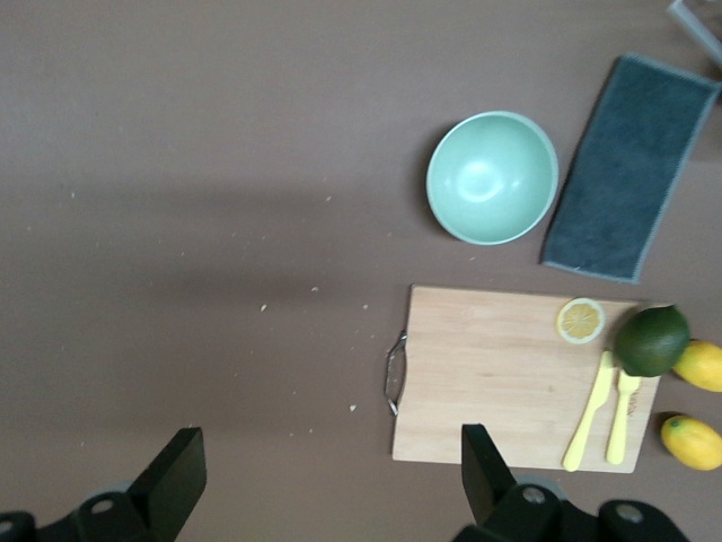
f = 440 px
Report the depth value at the green bowl. Give it in mm. Return JSON.
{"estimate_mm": 483}
I'm curious how wide the green bowl is. Give it in mm. Return JSON.
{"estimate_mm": 131}
Tell me how wide the lemon slice is. Give it in mm. Return JSON.
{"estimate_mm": 60}
